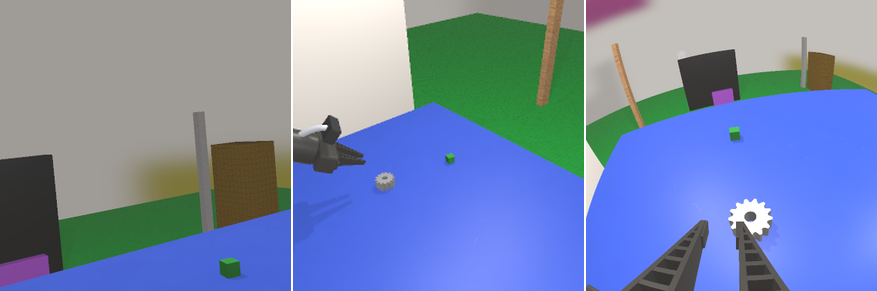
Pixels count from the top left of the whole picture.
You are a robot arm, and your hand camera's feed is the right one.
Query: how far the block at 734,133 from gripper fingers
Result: 23.4 cm
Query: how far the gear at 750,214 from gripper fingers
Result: 8.5 cm
